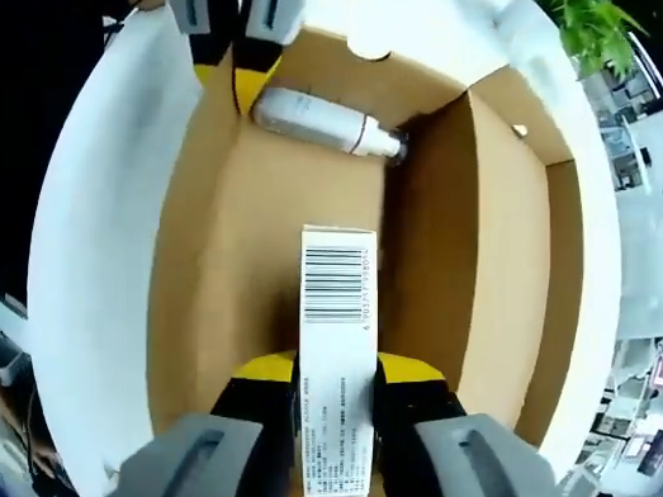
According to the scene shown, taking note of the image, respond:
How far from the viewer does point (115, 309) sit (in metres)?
0.155

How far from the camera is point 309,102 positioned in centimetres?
17.6

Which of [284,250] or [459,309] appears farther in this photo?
[284,250]

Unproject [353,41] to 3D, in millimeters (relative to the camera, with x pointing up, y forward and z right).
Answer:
(125, 125, 14)

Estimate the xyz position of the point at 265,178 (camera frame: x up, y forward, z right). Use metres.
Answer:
(0.053, 0.193, -0.050)

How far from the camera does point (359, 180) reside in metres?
0.212

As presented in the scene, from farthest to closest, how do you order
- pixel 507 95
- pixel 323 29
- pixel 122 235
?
pixel 122 235 → pixel 507 95 → pixel 323 29

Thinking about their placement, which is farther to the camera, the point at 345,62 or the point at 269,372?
the point at 345,62

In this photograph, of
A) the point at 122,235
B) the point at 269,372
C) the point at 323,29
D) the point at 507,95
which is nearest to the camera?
the point at 269,372

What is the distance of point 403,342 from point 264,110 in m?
0.195

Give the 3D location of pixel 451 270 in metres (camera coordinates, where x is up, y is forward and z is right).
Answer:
(-0.014, 0.147, 0.072)

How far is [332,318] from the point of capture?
0.310 ft

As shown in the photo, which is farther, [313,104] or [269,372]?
[313,104]

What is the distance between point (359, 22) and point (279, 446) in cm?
19.3

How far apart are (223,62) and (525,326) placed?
26.7 centimetres

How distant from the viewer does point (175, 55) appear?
18.1 centimetres

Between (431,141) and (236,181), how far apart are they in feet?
0.492

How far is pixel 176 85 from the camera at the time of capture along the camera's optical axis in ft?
0.593

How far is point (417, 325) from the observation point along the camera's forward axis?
168 mm

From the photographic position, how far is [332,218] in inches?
8.01

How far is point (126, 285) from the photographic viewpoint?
16.0cm

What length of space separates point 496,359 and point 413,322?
0.213 ft

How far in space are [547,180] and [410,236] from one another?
169mm
